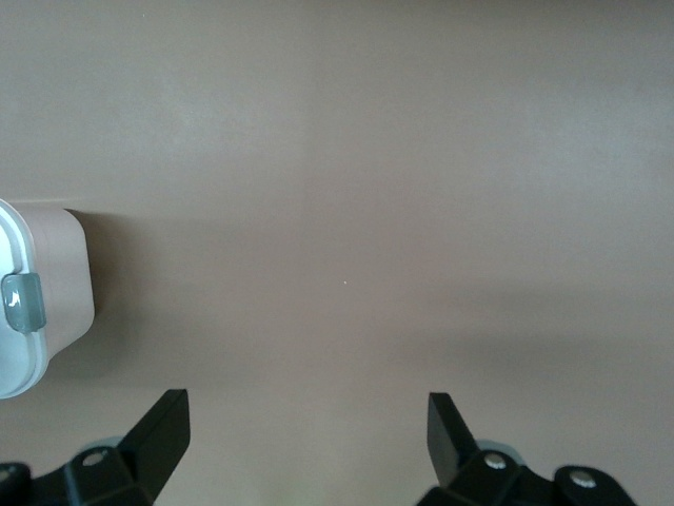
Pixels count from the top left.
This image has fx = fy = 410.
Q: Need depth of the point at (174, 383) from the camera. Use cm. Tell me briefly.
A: The estimated depth of the point at (174, 383) from the camera is 61.8 cm.
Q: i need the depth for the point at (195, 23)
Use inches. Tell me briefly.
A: The distance from the camera to the point at (195, 23) is 21.2 in.
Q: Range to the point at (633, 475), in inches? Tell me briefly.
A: Looking through the camera, the point at (633, 475) is about 24.4 in away.
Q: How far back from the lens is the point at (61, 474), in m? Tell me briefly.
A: Measured from the camera, the point at (61, 474) is 0.103 m away.
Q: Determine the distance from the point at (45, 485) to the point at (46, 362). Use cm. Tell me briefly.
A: As the crow flies, the point at (45, 485) to the point at (46, 362) is 45.8 cm.
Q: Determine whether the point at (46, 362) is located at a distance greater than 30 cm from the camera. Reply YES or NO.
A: YES.
